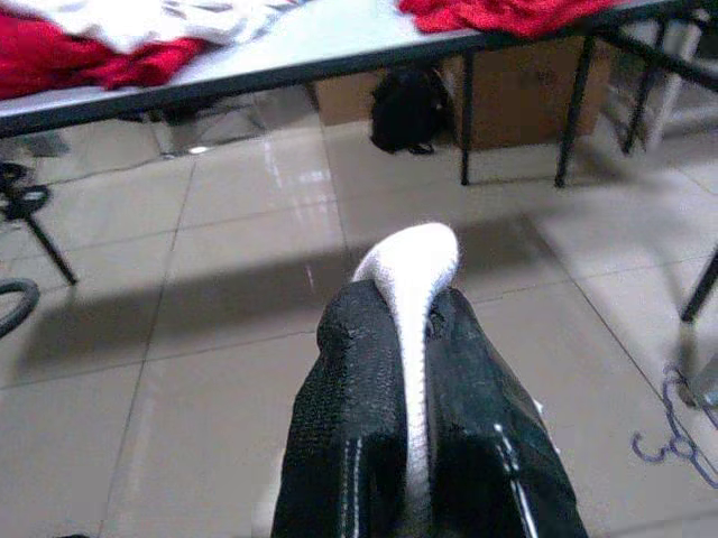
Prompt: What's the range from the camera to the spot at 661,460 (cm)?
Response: Roughly 79.7 cm from the viewpoint.

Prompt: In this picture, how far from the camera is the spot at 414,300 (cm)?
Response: Depth: 7.4 cm.

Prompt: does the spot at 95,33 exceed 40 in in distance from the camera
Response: no

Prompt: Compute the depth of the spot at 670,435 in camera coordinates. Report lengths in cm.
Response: 82.3 cm.

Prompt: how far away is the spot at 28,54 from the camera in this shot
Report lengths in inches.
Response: About 18.9 in.

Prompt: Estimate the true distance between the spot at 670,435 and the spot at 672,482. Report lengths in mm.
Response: My estimate is 89 mm.

